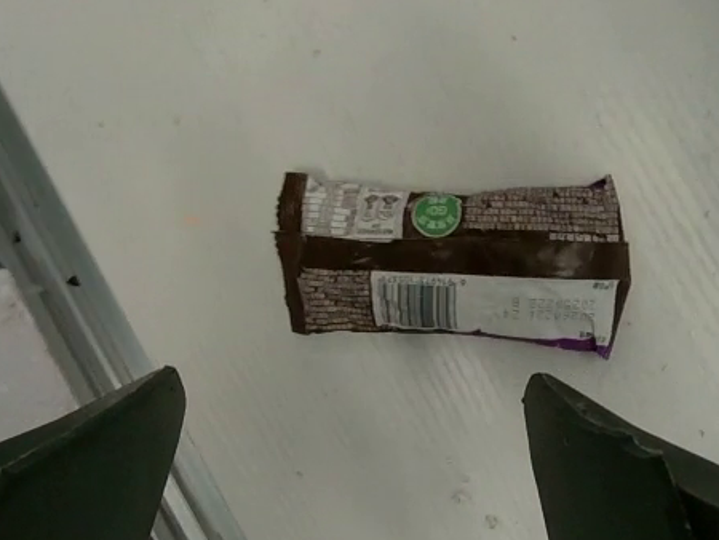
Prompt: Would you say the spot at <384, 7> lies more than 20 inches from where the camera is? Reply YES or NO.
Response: NO

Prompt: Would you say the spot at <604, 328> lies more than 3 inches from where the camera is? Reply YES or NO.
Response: YES

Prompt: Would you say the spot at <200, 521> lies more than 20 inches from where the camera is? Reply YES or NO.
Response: NO

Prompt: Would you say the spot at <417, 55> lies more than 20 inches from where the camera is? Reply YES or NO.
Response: NO

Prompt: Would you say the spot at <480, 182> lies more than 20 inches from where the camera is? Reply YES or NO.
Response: NO

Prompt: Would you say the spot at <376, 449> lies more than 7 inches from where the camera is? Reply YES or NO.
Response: YES

